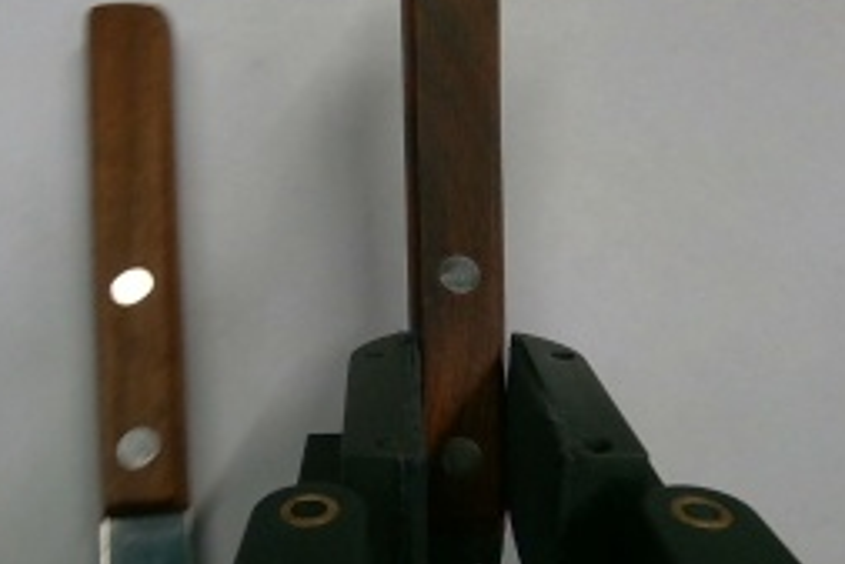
How much is the width of the wooden handle at x=128, y=38, in millimetres?
Answer:
13 mm
So how far away from us is the wooden handle at x=128, y=38 in this picture, in millimetres?
Answer:
138 mm
